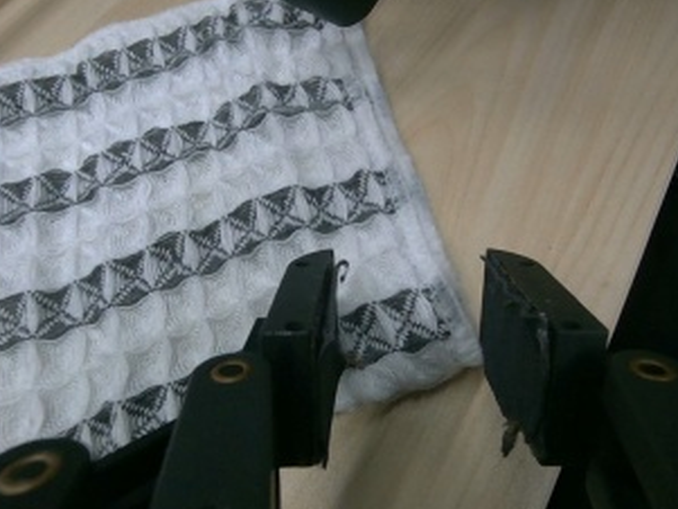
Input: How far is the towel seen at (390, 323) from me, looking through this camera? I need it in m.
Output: 0.109m.
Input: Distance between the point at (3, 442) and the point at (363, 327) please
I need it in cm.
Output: 8.3cm.
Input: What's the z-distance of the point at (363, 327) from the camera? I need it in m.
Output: 0.110m.
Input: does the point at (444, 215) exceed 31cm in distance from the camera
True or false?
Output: False.
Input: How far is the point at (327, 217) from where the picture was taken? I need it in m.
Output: 0.123m.
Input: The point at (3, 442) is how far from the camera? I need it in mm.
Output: 111mm.
